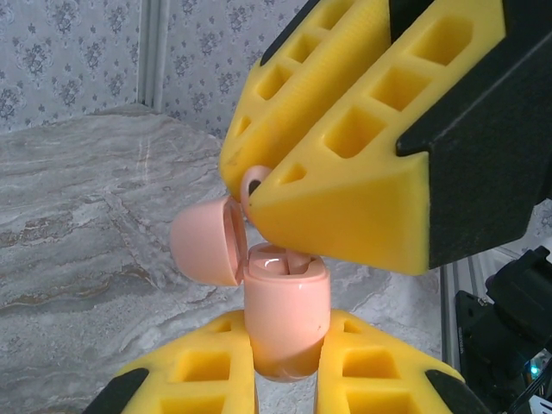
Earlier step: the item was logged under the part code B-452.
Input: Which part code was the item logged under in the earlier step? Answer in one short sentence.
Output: The item was logged under part code B-452.
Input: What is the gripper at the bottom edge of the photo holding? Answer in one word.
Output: Case
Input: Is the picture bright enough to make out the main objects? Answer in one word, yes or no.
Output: Yes
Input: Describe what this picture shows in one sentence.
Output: Yellow and black gripper fingers hold a small pink case with its lid open, above a grey marbled surface with patterned wallpaper behind it.
Input: How far away from the viewer does the pale pink charging case at <289, 302> sit? Don't use digits.
Output: three inches
